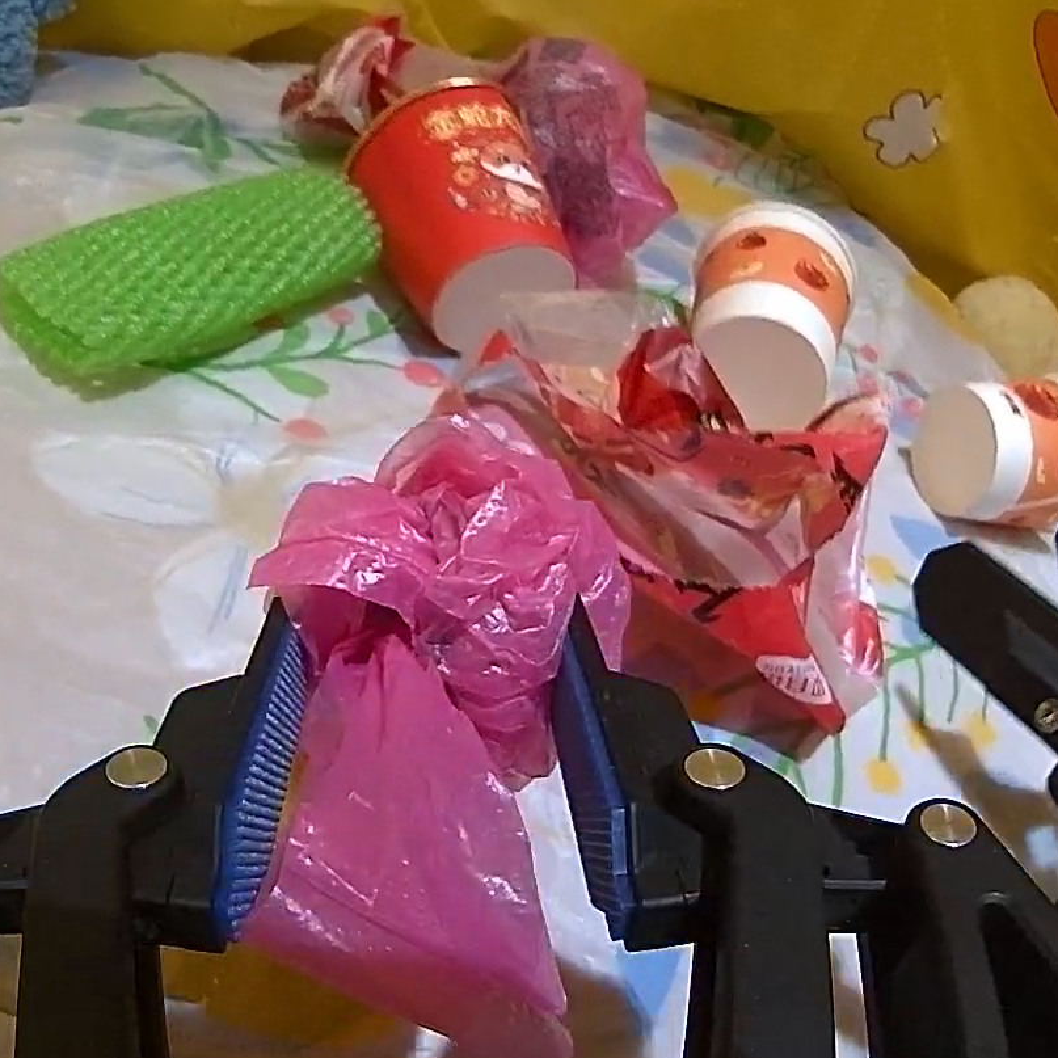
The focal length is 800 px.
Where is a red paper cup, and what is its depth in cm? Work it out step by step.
Pixel: (447, 171)
Edge pixels: (383, 251), (542, 183)
Span in the image = √((542 − 383)² + (251 − 183)²) = 173 px
Real span ≈ 5.8 cm
Distance from the camera = focal length × real span / span in the image = 800 × 5.8 / 173 = 26.8 cm
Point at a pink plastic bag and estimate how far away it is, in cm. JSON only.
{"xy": [404, 893], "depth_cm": 8.3}
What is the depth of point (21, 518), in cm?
16.9
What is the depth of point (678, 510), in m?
0.161
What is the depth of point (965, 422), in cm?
26.2
